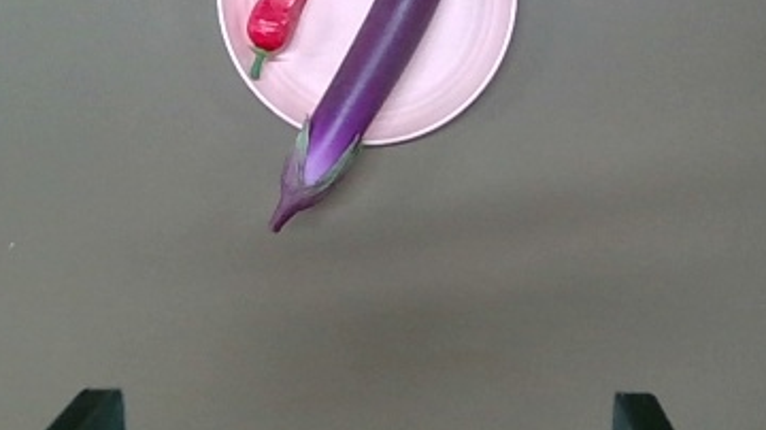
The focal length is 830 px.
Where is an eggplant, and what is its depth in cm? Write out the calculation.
Pixel: (324, 152)
Edges: (349, 48), (401, 73)
Size in the image = √((401 − 349)² + (73 − 48)²) = 58 px
True size ≈ 3.7 cm
Distance from the camera = focal length × true size ÷ size in the image = 830 × 3.7 ÷ 58 = 52.9 cm
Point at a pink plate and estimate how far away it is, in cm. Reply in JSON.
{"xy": [462, 52], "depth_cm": 56.1}
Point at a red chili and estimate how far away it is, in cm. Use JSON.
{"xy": [273, 20], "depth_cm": 54.1}
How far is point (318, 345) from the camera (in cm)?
59.1
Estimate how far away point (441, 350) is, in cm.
59.0
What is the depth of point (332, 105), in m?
0.527
